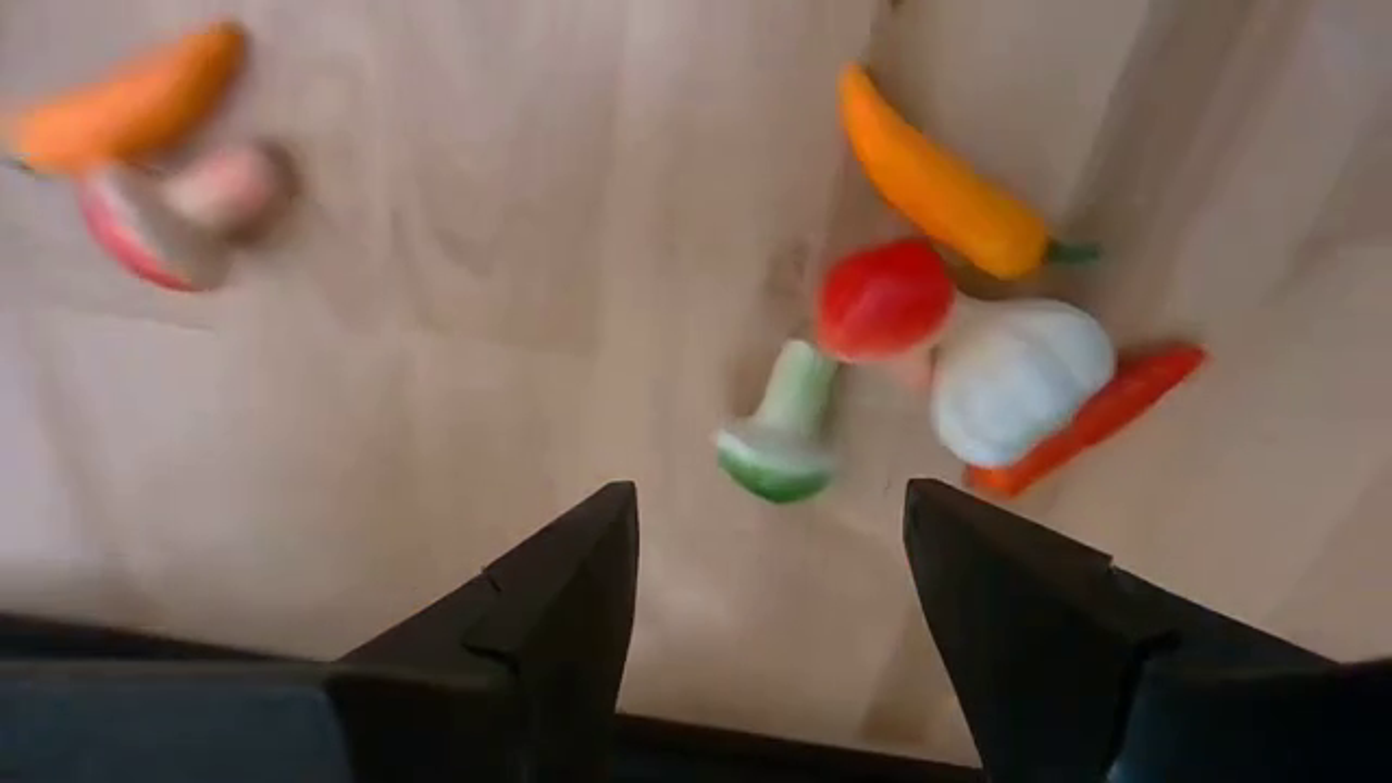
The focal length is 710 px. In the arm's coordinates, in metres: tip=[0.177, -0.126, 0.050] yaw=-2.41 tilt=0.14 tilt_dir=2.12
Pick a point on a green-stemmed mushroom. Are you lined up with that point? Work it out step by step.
Green-stemmed mushroom: at (786, 436)
Where the gripper would land: (753, 356)
Gap right in the picture ≈ 0.008 m
Gap up in the picture ≈ -0.011 m
Picture right, in the arm's axes = (cos(yaw), sin(yaw)) = (cos(-2.41), sin(-2.41)) = (-0.744, -0.668)
Picture up, in the arm's axes = (-sin(yaw), cos(yaw)) = (0.668, -0.744)
Move = gap right × picture right + gap up × picture up = 0.008 × (-0.744, -0.668) + (-0.011) × (0.668, -0.744) = (-0.013, 0.003) m
Target = tip + move = (0.177, -0.126) + (-0.013, 0.003) = (0.164, -0.123) m
Distance to move = √((-0.013)² + 0.003²) = 0.013 m
Lined up (within 0.02 m)? 0.013 < 0.02, so yes
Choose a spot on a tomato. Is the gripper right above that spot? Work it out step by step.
Tomato: at (884, 299)
Where the gripper would land: (753, 356)
Gap right in the picture ≈ 0.024 m
Gap up in the picture ≈ 0.022 m
Picture right, in the arm's axes = (cos(yaw), sin(yaw)) = (cos(-2.41), sin(-2.41)) = (-0.744, -0.668)
Picture up, in the arm's axes = (-sin(yaw), cos(yaw)) = (0.668, -0.744)
Move = gap right × picture right + gap up × picture up = 0.024 × (-0.744, -0.668) + 0.022 × (0.668, -0.744) = (-0.003, -0.032) m
Target = tip + move = (0.177, -0.126) + (-0.003, -0.032) = (0.174, -0.158) m
Distance to move = √((-0.003)² + (-0.032)²) = 0.032 m
Lined up (within 0.02 m)? 0.032 ≥ 0.02, so no
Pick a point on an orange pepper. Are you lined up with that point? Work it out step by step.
Orange pepper: at (938, 194)
Where the gripper would land: (753, 356)
Gap right in the picture ≈ 0.034 m
Gap up in the picture ≈ 0.039 m
Picture right, in the arm's axes = (cos(yaw), sin(yaw)) = (cos(-2.41), sin(-2.41)) = (-0.744, -0.668)
Picture up, in the arm's axes = (-sin(yaw), cos(yaw)) = (0.668, -0.744)
Move = gap right × picture right + gap up × picture up = 0.034 × (-0.744, -0.668) + 0.039 × (0.668, -0.744) = (0.001, -0.052) m
Target = tip + move = (0.177, -0.126) + (0.001, -0.052) = (0.178, -0.178) m
Distance to move = √(0.001² + (-0.052)²) = 0.052 m
Lined up (within 0.02 m)? 0.052 ≥ 0.02, so no
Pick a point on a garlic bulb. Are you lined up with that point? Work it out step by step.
Garlic bulb: at (1018, 375)
Where the gripper would land: (753, 356)
Gap right in the picture ≈ 0.048 m
Gap up in the picture ≈ 0.010 m (as if seen from straight overhead; perspective puts the point's pixel below the landing spot)
Picture right, in the arm's axes = (cos(yaw), sin(yaw)) = (cos(-2.41), sin(-2.41)) = (-0.744, -0.668)
Picture up, in the arm's axes = (-sin(yaw), cos(yaw)) = (0.668, -0.744)
Move = gap right × picture right + gap up × picture up = 0.048 × (-0.744, -0.668) + 0.010 × (0.668, -0.744) = (-0.029, -0.040) m
Target = tip + move = (0.177, -0.126) + (-0.029, -0.040) = (0.148, -0.166) m
Distance to move = √((-0.029)² + (-0.040)²) = 0.049 m
Lined up (within 0.02 m)? 0.049 ≥ 0.02, so no
